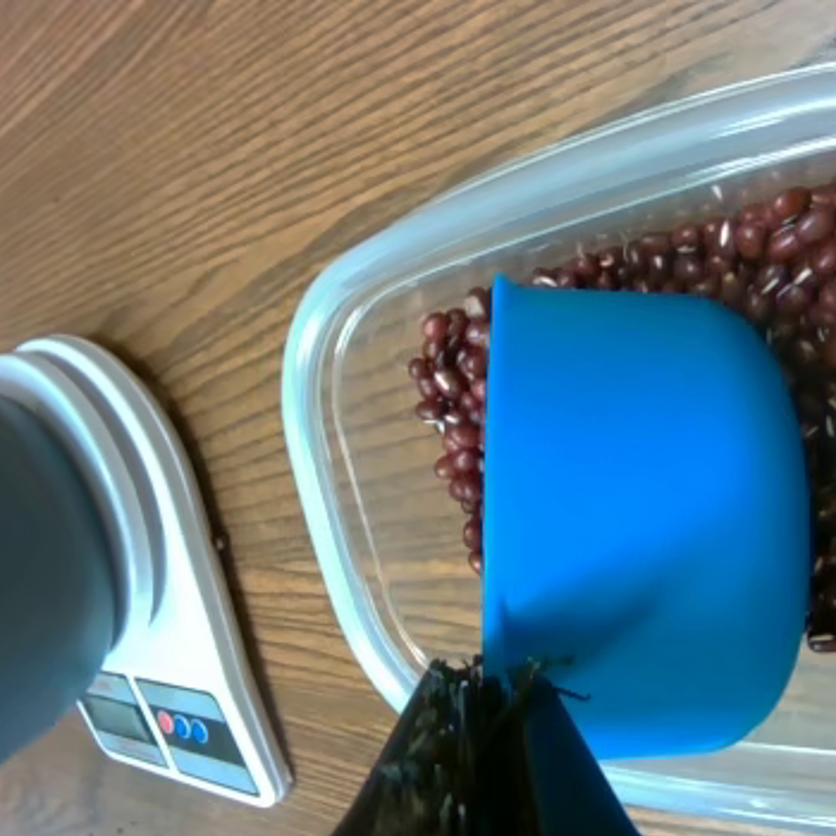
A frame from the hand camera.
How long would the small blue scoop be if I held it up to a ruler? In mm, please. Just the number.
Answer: 73
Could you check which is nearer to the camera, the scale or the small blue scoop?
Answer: small blue scoop
